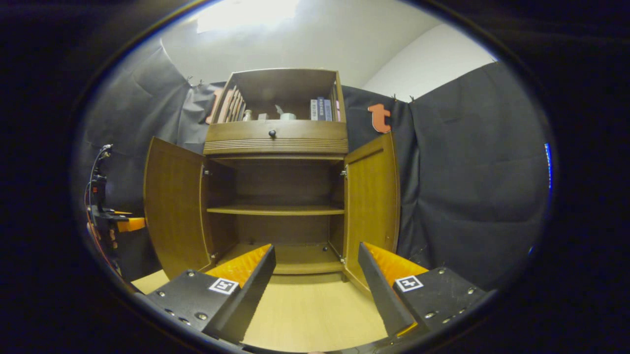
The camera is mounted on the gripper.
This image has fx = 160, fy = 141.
Pixel x=347, y=231 has a depth from the camera of 528mm.
From where the picture was taken, pixel x=208, y=212 is about 507mm away.
The photo places pixel x=238, y=182 at a depth of 832mm.
Ranking pixel x=348, y=216 and pixel x=220, y=81 by depth, the farther comes out as pixel x=220, y=81.
The scene depth at pixel x=300, y=231 is 894mm.
distance from pixel x=220, y=81 to pixel x=208, y=212 is roughly 1134mm
